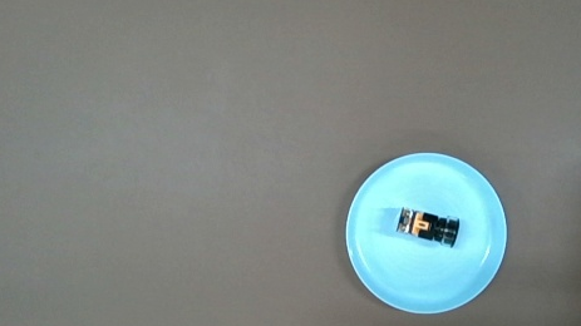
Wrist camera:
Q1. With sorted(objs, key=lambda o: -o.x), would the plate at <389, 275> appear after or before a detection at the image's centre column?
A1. before

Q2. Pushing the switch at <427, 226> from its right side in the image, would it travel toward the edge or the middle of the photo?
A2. the middle

